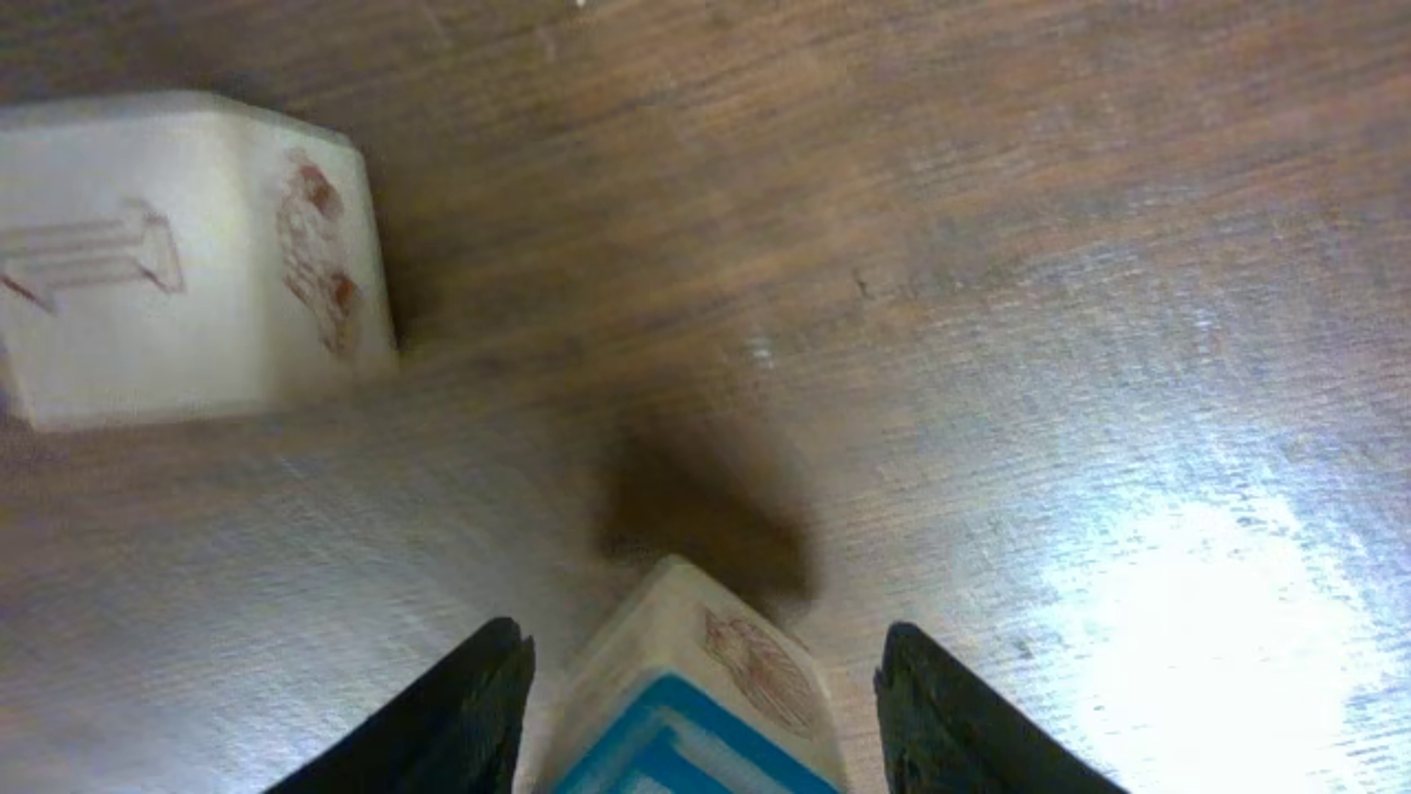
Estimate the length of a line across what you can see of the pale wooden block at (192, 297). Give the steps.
Physical size ≈ 3.3 cm
Edges: (177, 94), (201, 415)
Size in the image = √((201 - 177)² + (415 - 94)²) = 322 px
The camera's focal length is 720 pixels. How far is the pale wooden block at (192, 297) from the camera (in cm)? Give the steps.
Depth = focal length · physical size / size in the image = 720 · 3.3 / 322 = 7.4 cm
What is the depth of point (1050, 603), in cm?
11.1
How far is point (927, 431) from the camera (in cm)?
10.7
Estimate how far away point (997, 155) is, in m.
0.100
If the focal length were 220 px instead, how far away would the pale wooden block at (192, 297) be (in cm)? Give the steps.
Depth = focal length · physical size / size in the image = 220 · 3.3 / 322 = 2.3 cm
